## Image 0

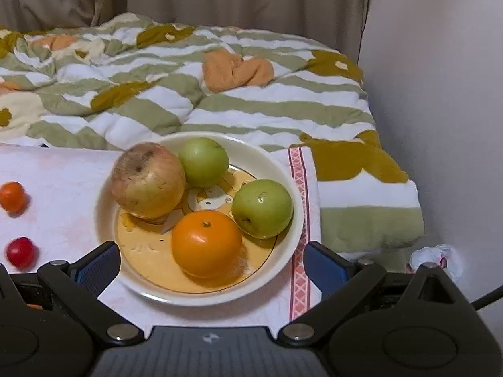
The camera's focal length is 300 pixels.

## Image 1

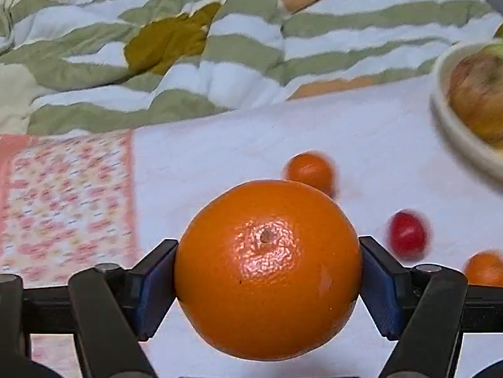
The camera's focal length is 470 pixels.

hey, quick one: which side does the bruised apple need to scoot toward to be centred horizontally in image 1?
left
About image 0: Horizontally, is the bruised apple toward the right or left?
left
